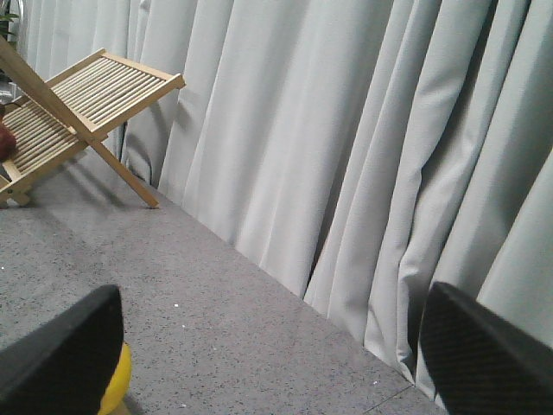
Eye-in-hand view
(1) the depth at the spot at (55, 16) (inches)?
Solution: ~52.7 inches
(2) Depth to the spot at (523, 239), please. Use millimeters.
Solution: ~425 millimeters
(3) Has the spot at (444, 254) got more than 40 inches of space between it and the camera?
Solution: no
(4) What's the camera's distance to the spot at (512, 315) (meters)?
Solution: ~0.443 meters
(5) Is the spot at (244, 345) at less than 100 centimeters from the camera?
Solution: yes
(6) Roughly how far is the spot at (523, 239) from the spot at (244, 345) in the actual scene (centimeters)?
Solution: ~32.9 centimeters
